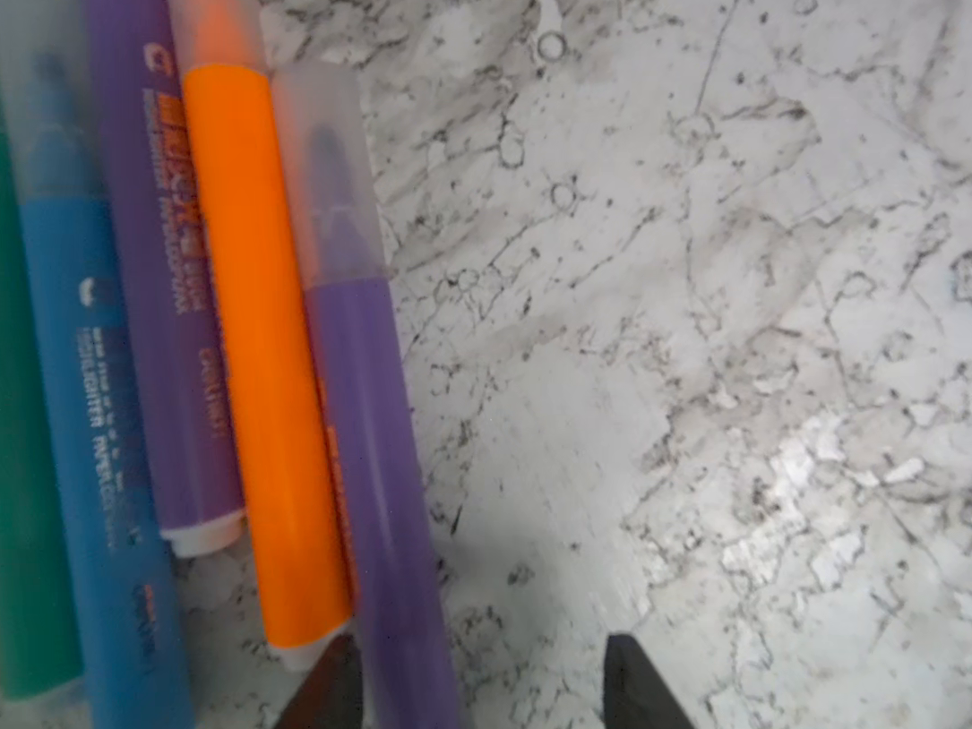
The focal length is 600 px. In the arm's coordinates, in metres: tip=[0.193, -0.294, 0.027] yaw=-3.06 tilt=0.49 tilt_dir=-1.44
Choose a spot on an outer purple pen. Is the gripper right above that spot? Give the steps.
Outer purple pen: at (387, 500)
Where the gripper would land: (478, 607)
Offset right in the picture ≈ -0.016 m
Offset up in the picture ≈ 0.022 m
Picture right, in the arm's axes = (cos(yaw), sin(yaw)) = (cos(-3.06), sin(-3.06)) = (-0.997, -0.082)
Picture up, in the arm's axes = (-sin(yaw), cos(yaw)) = (0.082, -0.997)
Move = offset right × picture right + offset up × picture up = -0.016 × (-0.997, -0.082) + 0.022 × (0.082, -0.997) = (0.018, -0.021) m
Target = tip + move = (0.193, -0.294) + (0.018, -0.021) = (0.211, -0.315) m
Length of the move = √(0.018² + (-0.021)²) = 0.028 m
Lined up (within 0.02 m)? 0.028 ≥ 0.02, so no
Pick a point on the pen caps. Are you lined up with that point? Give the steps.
Pen caps: at (330, 175)
Where the gripper would land: (478, 607)
Offset right in the picture ≈ -0.028 m
Offset up in the picture ≈ 0.078 m
Picture right, in the arm's axes = (cos(yaw), sin(yaw)) = (cos(-3.06), sin(-3.06)) = (-0.997, -0.082)
Picture up, in the arm's axes = (-sin(yaw), cos(yaw)) = (0.082, -0.997)
Move = offset right × picture right + offset up × picture up = -0.028 × (-0.997, -0.082) + 0.078 × (0.082, -0.997) = (0.034, -0.075) m
Target = tip + move = (0.193, -0.294) + (0.034, -0.075) = (0.227, -0.369) m
Length of the move = √(0.034² + (-0.075)²) = 0.082 m
Lined up (within 0.02 m)? 0.082 ≥ 0.02, so no
